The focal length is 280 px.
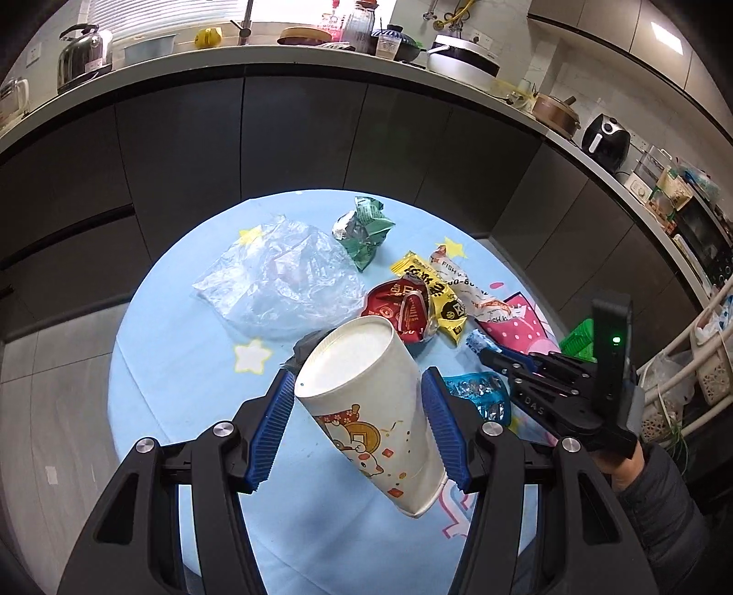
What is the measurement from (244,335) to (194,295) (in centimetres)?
7.9

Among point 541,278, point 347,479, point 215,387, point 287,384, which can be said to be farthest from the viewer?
point 541,278

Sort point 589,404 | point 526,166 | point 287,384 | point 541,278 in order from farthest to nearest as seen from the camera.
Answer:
1. point 541,278
2. point 526,166
3. point 589,404
4. point 287,384

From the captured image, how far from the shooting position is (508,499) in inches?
1.68

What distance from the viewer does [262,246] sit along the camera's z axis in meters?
0.314

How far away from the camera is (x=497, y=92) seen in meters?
1.207

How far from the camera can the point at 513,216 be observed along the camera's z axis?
4.453 ft

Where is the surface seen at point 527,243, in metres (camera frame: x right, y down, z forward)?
(0.924, -0.352, 1.324)

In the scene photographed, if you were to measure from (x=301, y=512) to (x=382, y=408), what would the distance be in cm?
15.0

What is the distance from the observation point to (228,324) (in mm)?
259

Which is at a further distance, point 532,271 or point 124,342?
point 532,271

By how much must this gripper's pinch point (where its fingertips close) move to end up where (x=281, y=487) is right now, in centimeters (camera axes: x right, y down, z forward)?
(-6.1, 10.5, 5.0)

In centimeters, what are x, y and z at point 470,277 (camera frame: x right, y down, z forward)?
(16.0, -4.3, 38.1)

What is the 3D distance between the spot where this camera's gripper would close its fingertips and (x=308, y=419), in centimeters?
11.7

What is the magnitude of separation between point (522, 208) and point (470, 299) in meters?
1.357

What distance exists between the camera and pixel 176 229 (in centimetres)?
70.9

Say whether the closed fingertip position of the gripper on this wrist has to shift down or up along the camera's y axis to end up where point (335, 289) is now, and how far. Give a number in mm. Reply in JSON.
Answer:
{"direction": "up", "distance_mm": 52}

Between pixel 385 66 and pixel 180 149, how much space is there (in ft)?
1.959

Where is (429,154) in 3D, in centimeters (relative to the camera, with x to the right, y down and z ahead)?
(25.6, -56.2, 89.8)

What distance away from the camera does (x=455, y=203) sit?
3.934ft

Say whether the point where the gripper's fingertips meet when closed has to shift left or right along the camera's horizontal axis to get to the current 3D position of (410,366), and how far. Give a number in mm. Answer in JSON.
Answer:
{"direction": "right", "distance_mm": 21}

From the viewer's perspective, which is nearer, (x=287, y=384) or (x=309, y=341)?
(x=287, y=384)

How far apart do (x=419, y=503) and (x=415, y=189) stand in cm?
109.5

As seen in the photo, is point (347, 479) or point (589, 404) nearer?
point (589, 404)

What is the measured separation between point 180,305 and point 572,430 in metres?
0.365

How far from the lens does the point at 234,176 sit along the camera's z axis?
0.680 meters

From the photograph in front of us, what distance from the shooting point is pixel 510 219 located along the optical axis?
1387 mm
